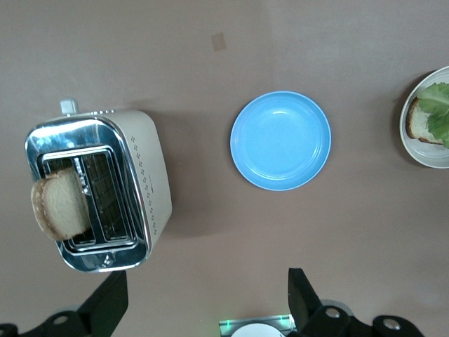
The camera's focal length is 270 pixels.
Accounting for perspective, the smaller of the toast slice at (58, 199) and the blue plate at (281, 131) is the toast slice.
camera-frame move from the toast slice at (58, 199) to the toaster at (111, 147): 7.5cm to the right, 7.5cm up and 0.1cm forward
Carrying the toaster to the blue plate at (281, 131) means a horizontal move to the right in the frame.
